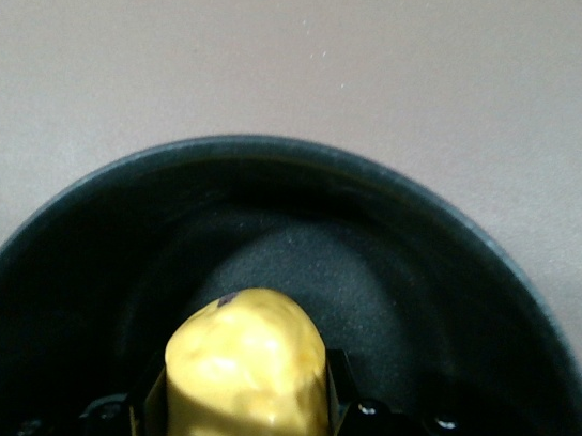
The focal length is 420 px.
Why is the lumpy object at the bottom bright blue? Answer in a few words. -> It's yellow, not blue.
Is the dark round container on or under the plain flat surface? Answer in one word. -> On
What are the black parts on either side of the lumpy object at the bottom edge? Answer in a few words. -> The gripper's jaws
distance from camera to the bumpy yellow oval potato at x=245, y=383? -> It's 5.2 inches away.
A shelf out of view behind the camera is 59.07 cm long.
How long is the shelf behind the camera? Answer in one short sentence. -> The shelf is 59.07 cm long.
